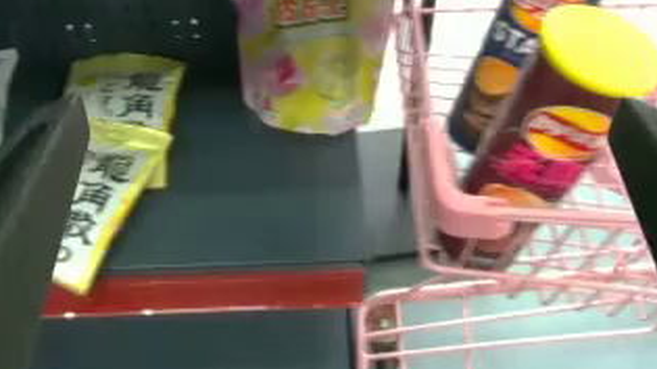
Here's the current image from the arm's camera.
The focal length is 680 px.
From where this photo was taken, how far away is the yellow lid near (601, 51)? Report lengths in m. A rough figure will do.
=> 0.38
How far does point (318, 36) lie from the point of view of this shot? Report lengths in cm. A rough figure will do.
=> 68
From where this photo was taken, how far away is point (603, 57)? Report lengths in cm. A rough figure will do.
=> 38
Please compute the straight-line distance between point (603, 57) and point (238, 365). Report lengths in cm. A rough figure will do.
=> 74
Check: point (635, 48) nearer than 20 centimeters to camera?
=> nope
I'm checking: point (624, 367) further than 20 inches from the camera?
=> yep
